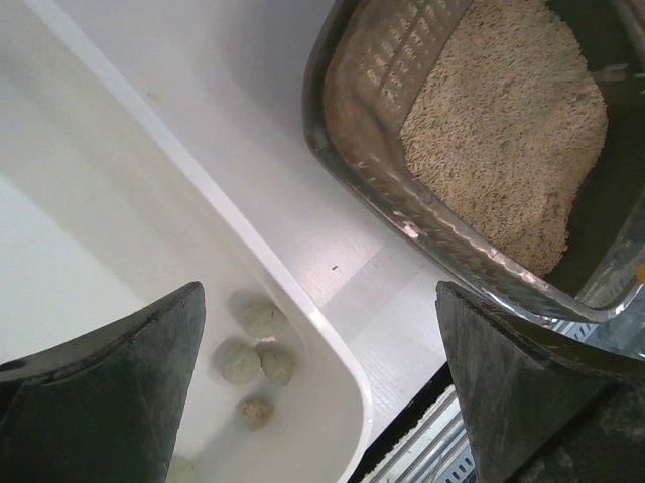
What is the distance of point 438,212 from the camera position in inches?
10.50

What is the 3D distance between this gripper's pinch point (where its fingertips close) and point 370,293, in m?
0.22

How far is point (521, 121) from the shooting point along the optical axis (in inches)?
14.42

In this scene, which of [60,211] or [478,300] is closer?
[478,300]

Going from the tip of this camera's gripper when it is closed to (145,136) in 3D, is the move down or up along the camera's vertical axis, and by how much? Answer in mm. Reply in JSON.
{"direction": "up", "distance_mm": 69}

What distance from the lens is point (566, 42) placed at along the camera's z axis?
356mm

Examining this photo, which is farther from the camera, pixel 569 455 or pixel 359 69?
pixel 359 69

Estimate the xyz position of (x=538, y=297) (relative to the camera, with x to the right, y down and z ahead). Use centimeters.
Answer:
(17.1, 4.4, 31.2)

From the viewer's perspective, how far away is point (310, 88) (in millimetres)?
238

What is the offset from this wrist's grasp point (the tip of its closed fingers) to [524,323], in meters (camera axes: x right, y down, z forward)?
(0.054, 0.002, -0.049)

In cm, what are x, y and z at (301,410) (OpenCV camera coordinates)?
(-2.0, 14.1, 32.9)

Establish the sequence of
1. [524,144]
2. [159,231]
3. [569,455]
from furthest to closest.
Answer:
[524,144], [159,231], [569,455]

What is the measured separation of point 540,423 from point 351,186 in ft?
0.65

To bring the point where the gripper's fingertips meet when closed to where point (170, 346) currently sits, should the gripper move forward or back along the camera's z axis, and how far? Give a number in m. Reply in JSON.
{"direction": "back", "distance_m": 0.035}

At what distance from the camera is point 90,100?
0.24m

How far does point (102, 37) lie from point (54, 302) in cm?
17.2

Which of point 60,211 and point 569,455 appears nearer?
point 569,455

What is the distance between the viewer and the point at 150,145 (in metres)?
0.19

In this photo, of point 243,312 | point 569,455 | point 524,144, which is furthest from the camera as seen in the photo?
point 524,144

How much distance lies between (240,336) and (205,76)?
0.20 metres

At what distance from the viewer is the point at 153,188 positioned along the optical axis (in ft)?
0.87

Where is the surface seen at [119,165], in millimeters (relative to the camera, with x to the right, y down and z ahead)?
(-135, -50, 254)

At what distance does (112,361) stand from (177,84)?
0.23 metres

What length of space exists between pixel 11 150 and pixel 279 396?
260 millimetres

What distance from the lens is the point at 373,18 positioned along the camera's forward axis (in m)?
0.23

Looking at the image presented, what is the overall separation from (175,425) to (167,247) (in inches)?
7.04

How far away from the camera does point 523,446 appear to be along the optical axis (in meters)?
0.09
